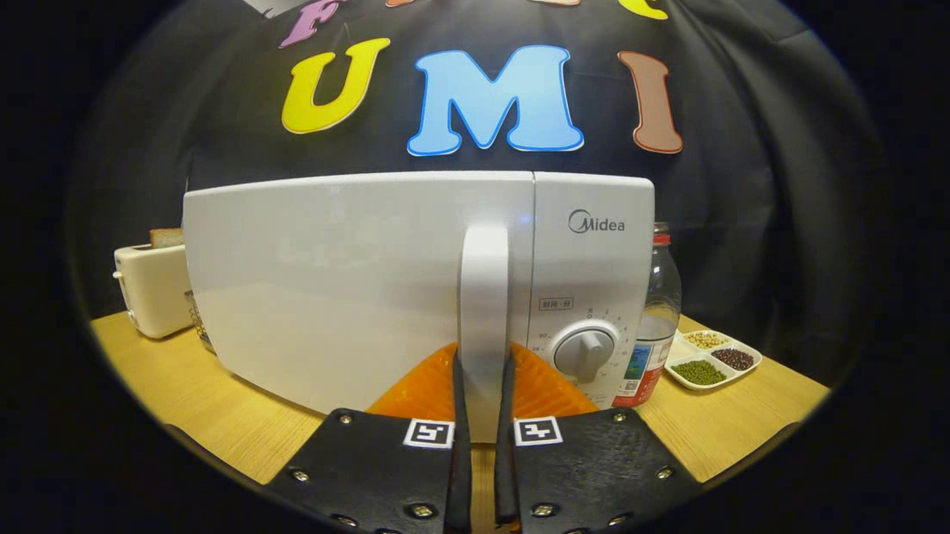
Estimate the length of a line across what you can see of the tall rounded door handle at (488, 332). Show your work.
Actual span ≈ 2.0 cm
Edge pixels: (459, 332), (507, 333)
Span in the image = √((507 - 459)² + (333 - 332)²) = 48 px
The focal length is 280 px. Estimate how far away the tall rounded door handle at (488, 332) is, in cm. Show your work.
Depth = focal length × actual span / span in the image = 280 × 2.0 / 48 = 11.7 cm
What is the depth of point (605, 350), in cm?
13.5
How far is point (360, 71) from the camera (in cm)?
52.1
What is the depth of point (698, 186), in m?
0.492
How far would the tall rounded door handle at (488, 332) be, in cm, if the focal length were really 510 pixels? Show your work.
Depth = focal length × actual span / span in the image = 510 × 2.0 / 48 = 21.2 cm
